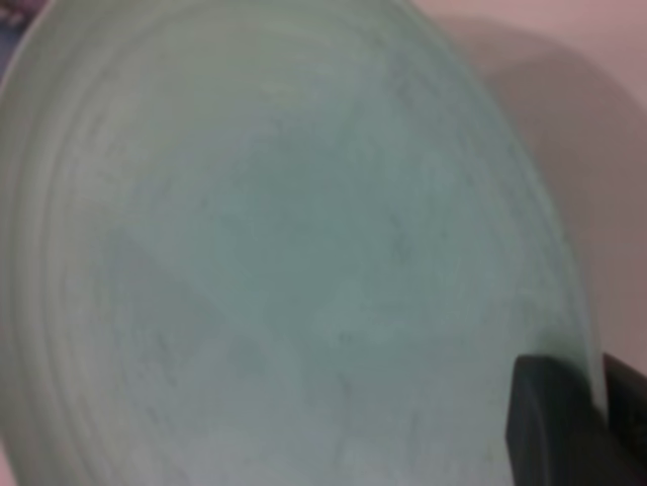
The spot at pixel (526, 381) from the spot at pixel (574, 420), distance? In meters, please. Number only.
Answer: 0.016
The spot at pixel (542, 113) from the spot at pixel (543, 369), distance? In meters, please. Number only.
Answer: 0.095
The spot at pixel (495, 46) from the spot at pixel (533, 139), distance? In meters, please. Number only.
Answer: 0.033
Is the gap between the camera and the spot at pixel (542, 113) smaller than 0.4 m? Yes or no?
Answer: Yes
